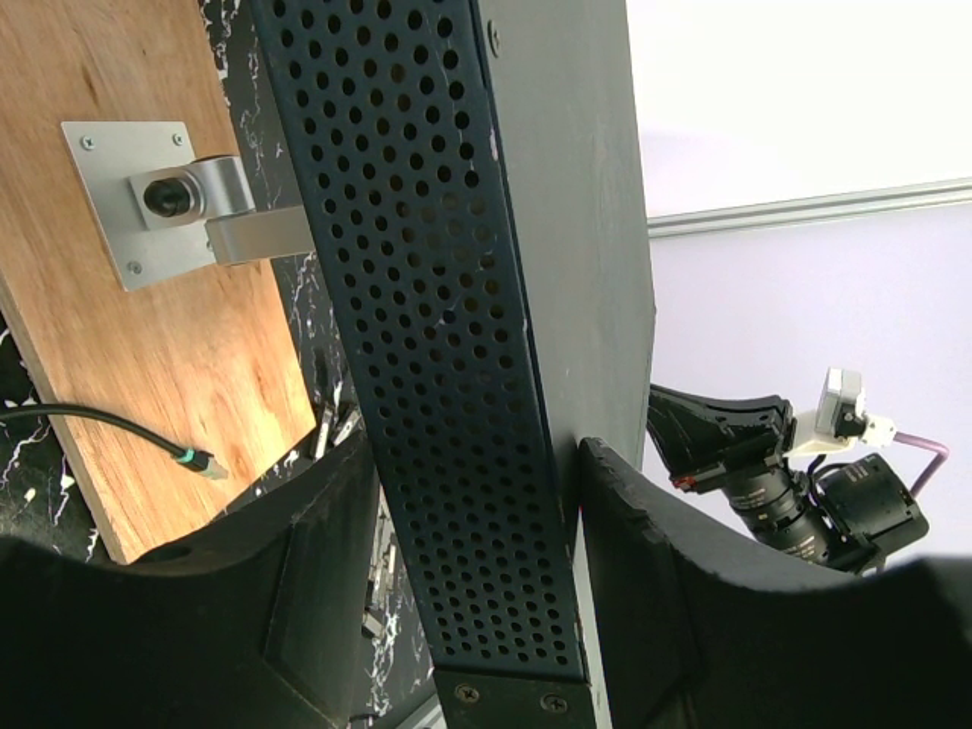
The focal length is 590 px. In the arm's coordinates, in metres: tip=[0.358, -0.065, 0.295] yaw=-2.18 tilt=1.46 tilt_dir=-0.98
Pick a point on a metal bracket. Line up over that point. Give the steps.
Metal bracket: pixel (169, 199)
Going straight down, the gripper lands: left of the picture
Error right in the picture ≈ 0.094 m
Error up in the picture ≈ 0.180 m
Picture right, in the arm's axes = (cos(yaw), sin(yaw)) = (cos(-2.18), sin(-2.18)) = (-0.572, -0.820)
Picture up, in the arm's axes = (-sin(yaw), cos(yaw)) = (0.820, -0.572)
Move = error right · picture right + error up · picture up = 0.094 · (-0.572, -0.820) + 0.180 · (0.820, -0.572) = (0.094, -0.180) m
Goal = tip + move = (0.358, -0.065) + (0.094, -0.180) = (0.452, -0.245) m
Distance to move = √(0.094² + (-0.180)²) = 0.203 m
Already lined up (within 0.02 m)? 0.203 ≥ 0.02, so no
